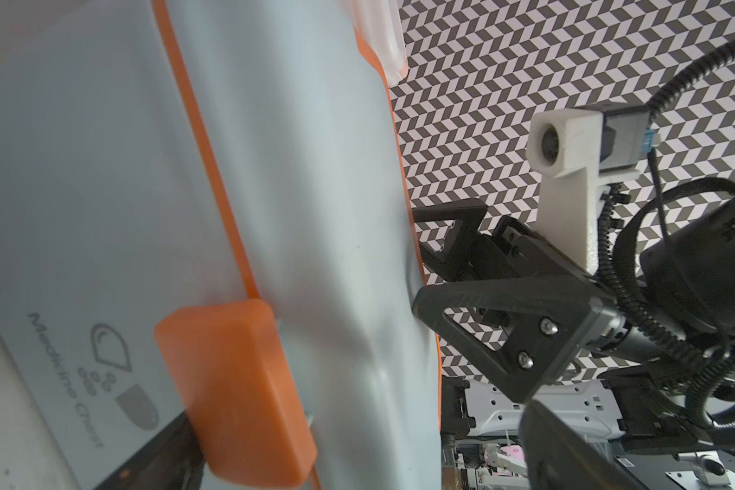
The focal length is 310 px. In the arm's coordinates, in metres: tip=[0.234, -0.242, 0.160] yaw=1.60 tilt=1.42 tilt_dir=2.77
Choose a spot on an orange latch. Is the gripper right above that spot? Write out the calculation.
Orange latch: pixel (234, 391)
Where the gripper would land: (118, 425)
Offset right in the picture ≈ -0.036 m, ignoring height (the point only appears right of the landing spot because of the viewpoint)
Offset up in the picture ≈ -0.003 m
Picture right, in the arm's axes = (cos(yaw), sin(yaw)) = (cos(1.60), sin(1.60)) = (-0.029, 1.000)
Picture up, in the arm's axes = (-sin(yaw), cos(yaw)) = (-1.000, -0.029)
Move = offset right · picture right + offset up · picture up = -0.036 · (-0.029, 1.000) + (-0.003) · (-1.000, -0.029) = (0.004, -0.036) m
Target = tip + move = (0.234, -0.242) + (0.004, -0.036) = (0.238, -0.278) m
Distance to move = √(0.004² + (-0.036)²) = 0.036 m
Lined up (within 0.02 m)? 0.036 ≥ 0.02, so no
